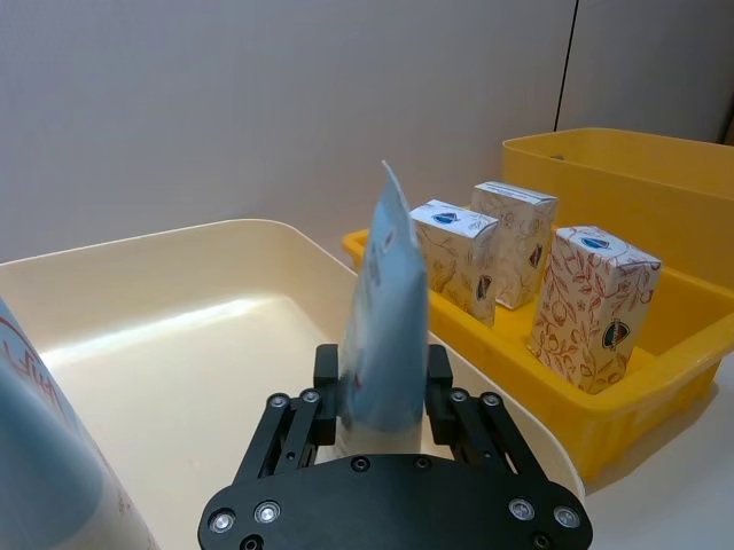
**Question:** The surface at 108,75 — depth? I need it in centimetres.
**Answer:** The camera is 30.3 centimetres from the surface at 108,75.

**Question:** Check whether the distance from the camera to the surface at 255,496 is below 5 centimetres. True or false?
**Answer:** False.

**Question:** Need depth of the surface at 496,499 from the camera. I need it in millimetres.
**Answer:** Depth: 112 millimetres.

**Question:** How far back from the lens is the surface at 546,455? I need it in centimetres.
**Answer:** About 17.8 centimetres.

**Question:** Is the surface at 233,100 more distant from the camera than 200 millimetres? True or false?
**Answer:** True.

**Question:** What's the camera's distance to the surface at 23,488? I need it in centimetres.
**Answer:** Its depth is about 9.8 centimetres.

